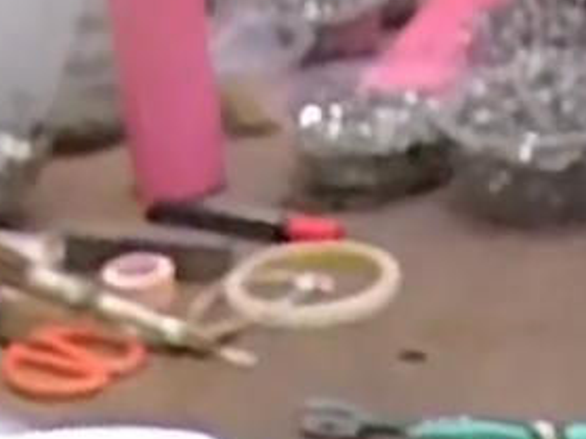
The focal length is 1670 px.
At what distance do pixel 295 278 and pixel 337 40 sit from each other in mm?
400

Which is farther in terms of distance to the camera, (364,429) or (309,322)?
(309,322)

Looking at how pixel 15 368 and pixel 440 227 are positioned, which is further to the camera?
pixel 440 227

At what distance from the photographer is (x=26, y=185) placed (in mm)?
1065

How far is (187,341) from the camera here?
2.887ft

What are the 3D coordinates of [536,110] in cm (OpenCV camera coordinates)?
(14.8, -6.6, 101.9)

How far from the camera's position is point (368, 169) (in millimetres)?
1063

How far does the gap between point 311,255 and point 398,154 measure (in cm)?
13.2

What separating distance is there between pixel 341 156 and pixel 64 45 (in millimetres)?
302

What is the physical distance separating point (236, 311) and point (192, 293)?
0.106 feet

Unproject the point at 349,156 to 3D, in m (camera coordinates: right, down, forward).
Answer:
(0.036, -0.040, 1.066)

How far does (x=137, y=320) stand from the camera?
2.923ft

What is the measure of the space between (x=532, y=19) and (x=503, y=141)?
31.8cm

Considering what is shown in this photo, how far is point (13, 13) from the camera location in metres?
1.29

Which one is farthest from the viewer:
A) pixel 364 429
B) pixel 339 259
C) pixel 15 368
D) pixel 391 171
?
pixel 391 171

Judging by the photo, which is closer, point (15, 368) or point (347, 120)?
point (15, 368)

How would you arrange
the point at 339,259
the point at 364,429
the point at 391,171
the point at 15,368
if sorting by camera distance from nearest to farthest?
the point at 364,429, the point at 15,368, the point at 339,259, the point at 391,171

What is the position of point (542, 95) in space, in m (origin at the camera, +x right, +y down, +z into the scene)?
(0.153, -0.076, 1.027)

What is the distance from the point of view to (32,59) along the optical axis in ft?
4.30

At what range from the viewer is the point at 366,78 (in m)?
1.11

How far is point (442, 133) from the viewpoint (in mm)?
1042

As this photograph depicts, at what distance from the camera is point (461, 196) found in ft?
3.32

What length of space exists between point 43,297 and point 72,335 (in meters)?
0.05
